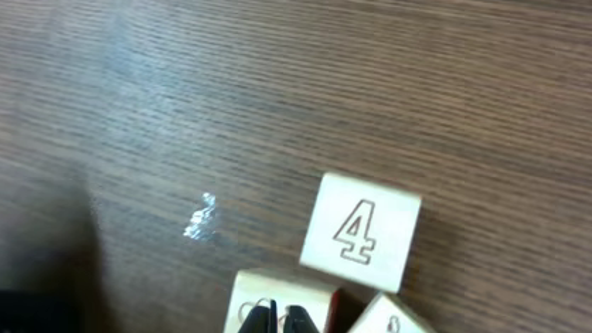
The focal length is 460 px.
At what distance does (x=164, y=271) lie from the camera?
17.9 centimetres

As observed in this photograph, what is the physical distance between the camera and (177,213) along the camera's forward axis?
18.2cm

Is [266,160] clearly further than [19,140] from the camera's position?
No

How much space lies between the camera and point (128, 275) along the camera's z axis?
18.2 cm

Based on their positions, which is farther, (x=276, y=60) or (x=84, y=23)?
(x=84, y=23)

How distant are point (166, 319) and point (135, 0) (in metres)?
0.14

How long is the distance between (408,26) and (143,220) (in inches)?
5.09

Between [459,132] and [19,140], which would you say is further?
[19,140]

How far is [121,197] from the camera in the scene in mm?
188

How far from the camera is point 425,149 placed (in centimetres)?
16.7

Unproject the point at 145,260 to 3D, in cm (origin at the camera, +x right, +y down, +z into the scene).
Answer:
(-6.0, 3.7, 18.2)

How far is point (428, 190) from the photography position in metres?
0.17

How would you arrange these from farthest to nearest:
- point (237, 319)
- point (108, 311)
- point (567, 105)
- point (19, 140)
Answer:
point (19, 140), point (108, 311), point (567, 105), point (237, 319)

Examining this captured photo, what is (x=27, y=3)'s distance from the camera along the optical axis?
0.702ft

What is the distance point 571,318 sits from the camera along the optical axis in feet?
0.49

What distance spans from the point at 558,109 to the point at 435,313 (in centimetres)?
8.2

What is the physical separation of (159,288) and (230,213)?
0.04 metres

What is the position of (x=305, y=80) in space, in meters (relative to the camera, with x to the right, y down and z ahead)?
(0.003, -0.034, 0.181)

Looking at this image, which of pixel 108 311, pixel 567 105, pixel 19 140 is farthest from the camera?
pixel 19 140

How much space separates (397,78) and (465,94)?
2.5 centimetres

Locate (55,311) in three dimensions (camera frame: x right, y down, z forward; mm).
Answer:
(-92, 55, 172)

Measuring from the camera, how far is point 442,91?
0.17 m
